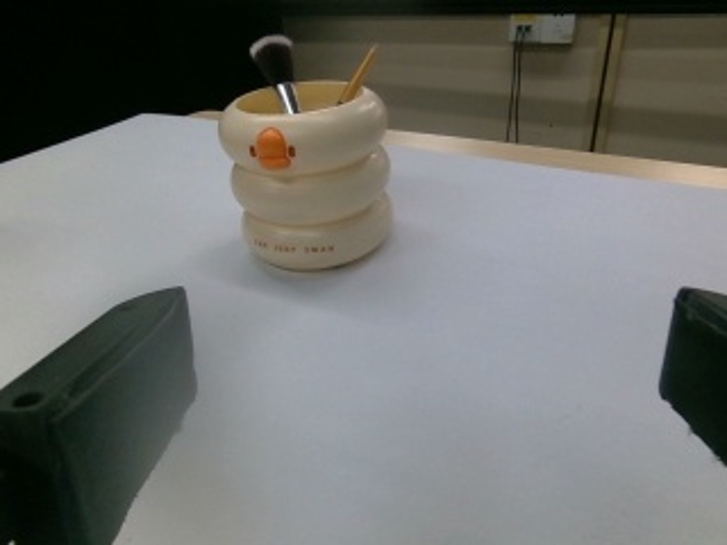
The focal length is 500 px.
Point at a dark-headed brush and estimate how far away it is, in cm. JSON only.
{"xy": [271, 60], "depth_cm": 31.5}
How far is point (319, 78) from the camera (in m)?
1.749
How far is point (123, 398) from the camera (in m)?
0.067
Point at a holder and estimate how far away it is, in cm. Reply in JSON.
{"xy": [307, 173], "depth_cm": 27.6}
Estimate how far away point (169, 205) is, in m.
0.419
